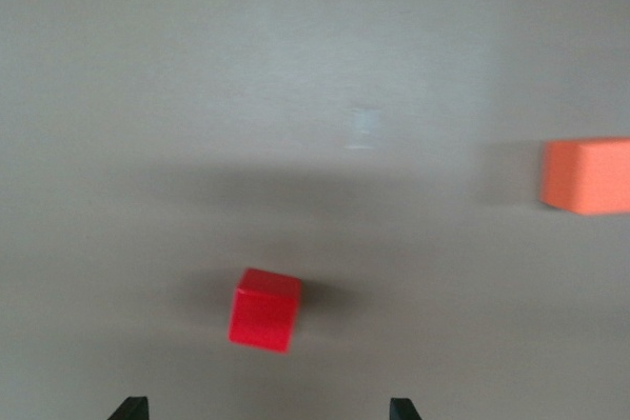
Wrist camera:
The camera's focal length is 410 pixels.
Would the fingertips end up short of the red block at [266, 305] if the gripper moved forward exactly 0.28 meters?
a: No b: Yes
a
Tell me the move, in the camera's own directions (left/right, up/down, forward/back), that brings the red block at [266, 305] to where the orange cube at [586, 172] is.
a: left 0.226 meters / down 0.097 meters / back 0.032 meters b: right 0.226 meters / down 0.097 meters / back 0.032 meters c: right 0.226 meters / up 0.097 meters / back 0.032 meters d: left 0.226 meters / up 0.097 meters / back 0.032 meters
c
